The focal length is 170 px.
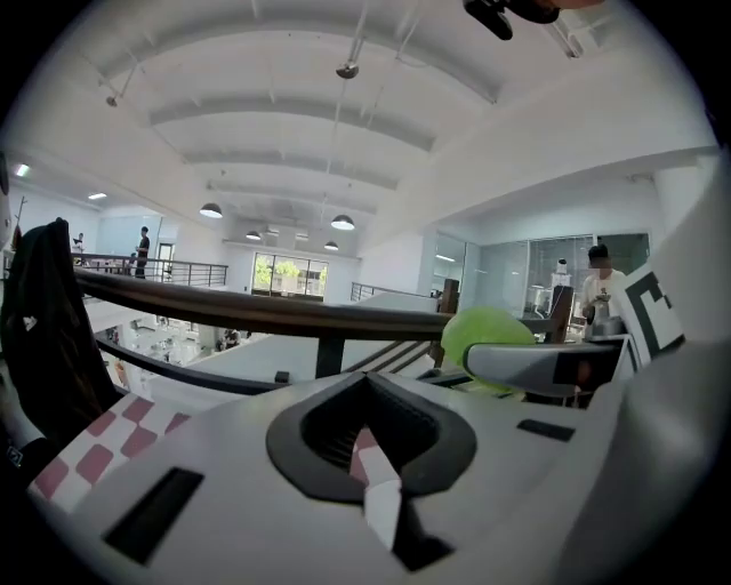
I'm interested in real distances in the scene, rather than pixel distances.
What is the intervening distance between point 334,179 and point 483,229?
10.839ft

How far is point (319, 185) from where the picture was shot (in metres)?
3.897

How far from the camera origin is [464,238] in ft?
9.891

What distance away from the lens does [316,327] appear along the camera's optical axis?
0.313 meters

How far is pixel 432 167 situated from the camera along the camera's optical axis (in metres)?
2.319

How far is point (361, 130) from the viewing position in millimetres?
2143

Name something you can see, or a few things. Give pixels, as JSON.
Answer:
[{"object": "cabbage", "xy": [486, 337]}]

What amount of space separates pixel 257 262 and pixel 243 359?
5.895 meters

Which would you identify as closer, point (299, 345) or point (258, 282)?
point (299, 345)

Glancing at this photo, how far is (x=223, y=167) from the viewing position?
288.0 cm

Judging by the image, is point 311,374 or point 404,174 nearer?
point 311,374

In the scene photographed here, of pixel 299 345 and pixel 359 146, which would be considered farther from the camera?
pixel 359 146

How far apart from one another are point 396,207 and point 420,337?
12.302 feet

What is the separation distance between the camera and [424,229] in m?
2.710

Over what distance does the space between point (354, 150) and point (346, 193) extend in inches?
61.54

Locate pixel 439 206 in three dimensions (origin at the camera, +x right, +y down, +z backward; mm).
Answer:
(1061, -1193, -2176)

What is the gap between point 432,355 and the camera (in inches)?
75.52

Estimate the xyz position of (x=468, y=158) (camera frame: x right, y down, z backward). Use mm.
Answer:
(1275, -1613, -1596)
